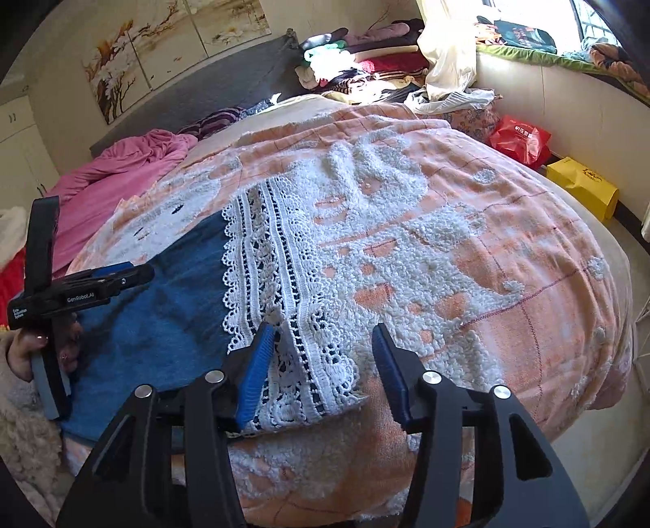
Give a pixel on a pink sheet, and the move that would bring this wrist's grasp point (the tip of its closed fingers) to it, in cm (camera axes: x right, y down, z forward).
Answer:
(122, 171), offset (-82.3, -43.2, 58.8)

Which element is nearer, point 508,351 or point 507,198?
point 508,351

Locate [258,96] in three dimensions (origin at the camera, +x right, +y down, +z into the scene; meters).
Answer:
(-0.521, -1.380, 1.617)

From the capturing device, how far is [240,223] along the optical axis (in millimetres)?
198

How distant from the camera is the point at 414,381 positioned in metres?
0.074

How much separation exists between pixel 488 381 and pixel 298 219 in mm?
165

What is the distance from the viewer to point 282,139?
0.412 meters

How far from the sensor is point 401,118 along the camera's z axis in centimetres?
38.4

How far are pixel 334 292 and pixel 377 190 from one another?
121 mm

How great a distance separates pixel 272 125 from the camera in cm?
76.3

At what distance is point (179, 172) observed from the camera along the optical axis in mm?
704

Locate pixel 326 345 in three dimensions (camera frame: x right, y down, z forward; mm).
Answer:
(2, 34, 105)

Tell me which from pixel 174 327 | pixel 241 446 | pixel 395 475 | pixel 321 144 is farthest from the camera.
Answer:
pixel 321 144

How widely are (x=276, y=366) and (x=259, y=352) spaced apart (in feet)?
0.088

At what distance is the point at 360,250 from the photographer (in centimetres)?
17.3

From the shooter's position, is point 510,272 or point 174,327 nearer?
point 510,272

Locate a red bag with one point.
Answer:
[522, 140]

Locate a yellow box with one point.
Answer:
(581, 187)

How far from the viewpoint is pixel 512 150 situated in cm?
87.5

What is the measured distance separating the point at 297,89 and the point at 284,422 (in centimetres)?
218.7
